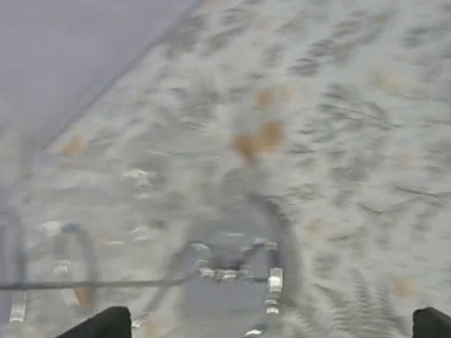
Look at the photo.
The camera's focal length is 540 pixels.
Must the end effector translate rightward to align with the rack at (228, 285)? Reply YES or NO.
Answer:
NO
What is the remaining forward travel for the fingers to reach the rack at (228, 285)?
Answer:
around 21.9 centimetres
